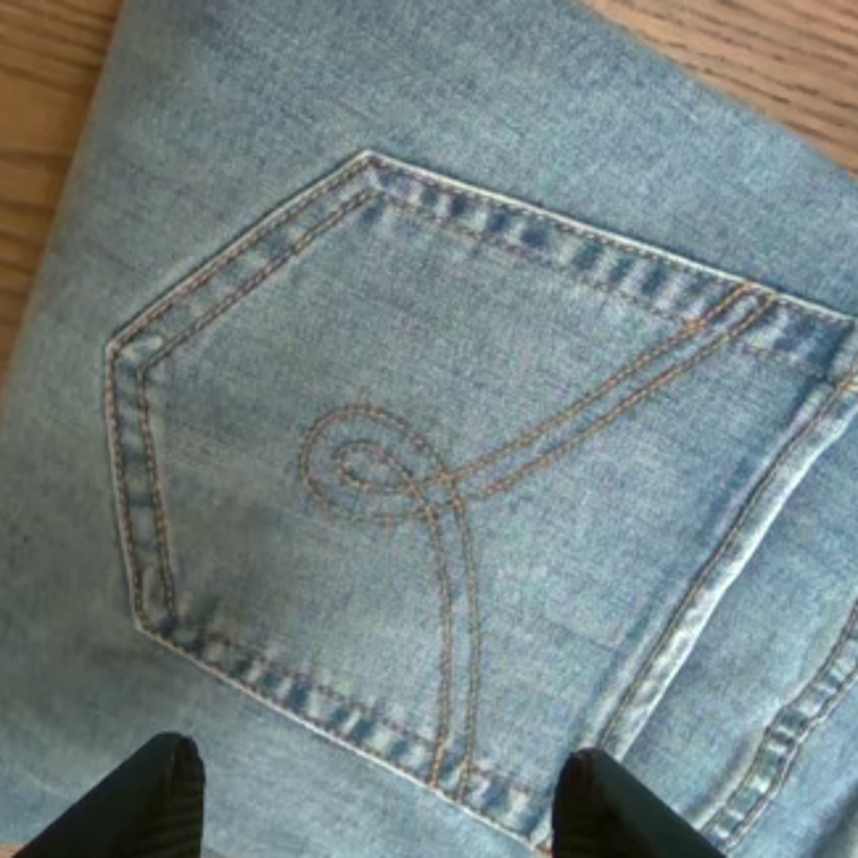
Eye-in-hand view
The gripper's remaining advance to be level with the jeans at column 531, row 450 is 4.1 in.
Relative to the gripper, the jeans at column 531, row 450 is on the right.
